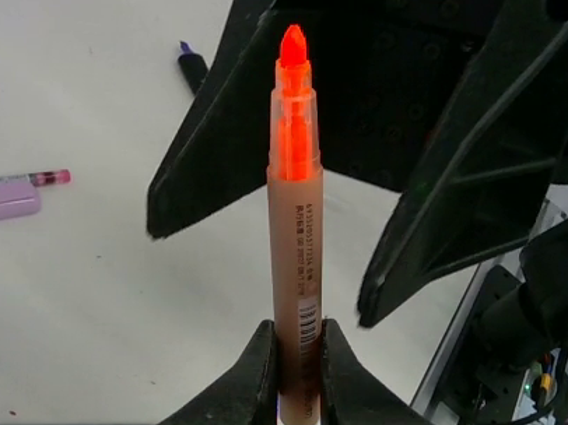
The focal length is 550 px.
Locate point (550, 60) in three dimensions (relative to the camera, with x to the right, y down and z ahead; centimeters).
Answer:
(6.0, -3.4, 12.4)

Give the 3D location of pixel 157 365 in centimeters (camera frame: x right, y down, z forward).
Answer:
(-8.4, 10.2, 36.0)

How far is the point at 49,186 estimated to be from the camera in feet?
1.36

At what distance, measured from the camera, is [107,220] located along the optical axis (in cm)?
41.7

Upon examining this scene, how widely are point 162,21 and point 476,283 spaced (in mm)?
430

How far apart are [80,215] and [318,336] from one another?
1.073 ft

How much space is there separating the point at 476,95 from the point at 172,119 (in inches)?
16.87

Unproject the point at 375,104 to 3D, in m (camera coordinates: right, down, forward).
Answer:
(0.029, -0.034, 0.176)

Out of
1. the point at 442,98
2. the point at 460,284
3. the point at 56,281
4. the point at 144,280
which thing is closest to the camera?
the point at 442,98

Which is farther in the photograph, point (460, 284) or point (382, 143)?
point (460, 284)

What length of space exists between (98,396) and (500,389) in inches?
13.18

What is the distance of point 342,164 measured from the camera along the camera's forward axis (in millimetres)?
188

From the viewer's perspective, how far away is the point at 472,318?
0.51 metres

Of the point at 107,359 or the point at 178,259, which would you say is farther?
the point at 178,259

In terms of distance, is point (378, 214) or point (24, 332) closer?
point (24, 332)

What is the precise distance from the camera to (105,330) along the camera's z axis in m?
0.36

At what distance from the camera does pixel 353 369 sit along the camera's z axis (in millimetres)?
104

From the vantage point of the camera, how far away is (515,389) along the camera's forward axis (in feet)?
1.55

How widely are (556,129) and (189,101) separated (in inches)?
17.66

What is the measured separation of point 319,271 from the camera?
11.5 cm

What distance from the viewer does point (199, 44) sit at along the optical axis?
611 millimetres

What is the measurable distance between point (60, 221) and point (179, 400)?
0.15 metres

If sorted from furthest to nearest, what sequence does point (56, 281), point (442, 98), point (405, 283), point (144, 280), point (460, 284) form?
point (460, 284) → point (144, 280) → point (56, 281) → point (442, 98) → point (405, 283)
